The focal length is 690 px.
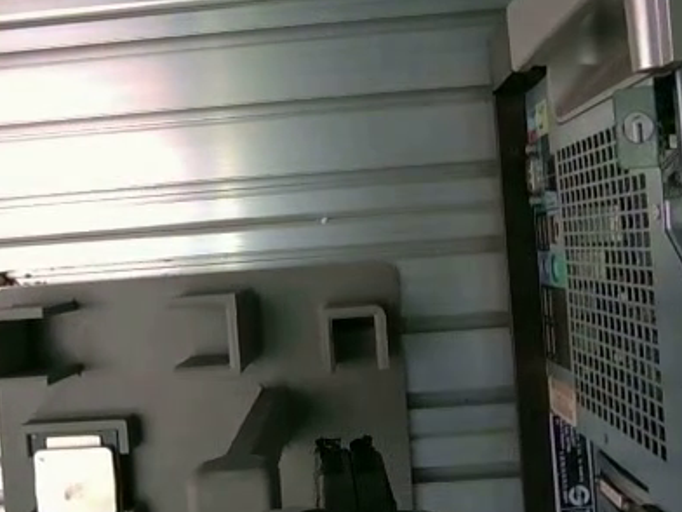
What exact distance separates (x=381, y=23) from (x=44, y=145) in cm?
19.3

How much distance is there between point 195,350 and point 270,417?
7.4cm

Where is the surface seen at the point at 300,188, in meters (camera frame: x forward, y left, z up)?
(0.365, 0.022, 0.036)

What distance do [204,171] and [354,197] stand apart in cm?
8.1

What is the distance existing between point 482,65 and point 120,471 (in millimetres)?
282

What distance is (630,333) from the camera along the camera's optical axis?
24.3 cm

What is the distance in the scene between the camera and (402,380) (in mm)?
361

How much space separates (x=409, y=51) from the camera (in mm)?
362

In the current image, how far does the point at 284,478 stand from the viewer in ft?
1.19

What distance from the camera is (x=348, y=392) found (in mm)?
361

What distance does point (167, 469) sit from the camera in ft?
1.19

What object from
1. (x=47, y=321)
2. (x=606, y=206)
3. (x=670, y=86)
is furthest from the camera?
(x=47, y=321)

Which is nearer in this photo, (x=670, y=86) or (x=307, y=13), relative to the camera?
(x=670, y=86)

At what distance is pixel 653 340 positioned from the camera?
0.23 m

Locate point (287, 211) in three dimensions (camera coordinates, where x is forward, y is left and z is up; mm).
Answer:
(365, 29, 24)

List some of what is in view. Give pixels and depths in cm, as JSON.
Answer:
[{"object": "grey fixture plate", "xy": [155, 389], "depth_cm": 36.1}, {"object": "cpu", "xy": [77, 483], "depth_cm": 34.8}]

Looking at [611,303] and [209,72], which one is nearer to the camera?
[611,303]

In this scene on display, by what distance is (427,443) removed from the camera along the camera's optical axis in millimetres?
366
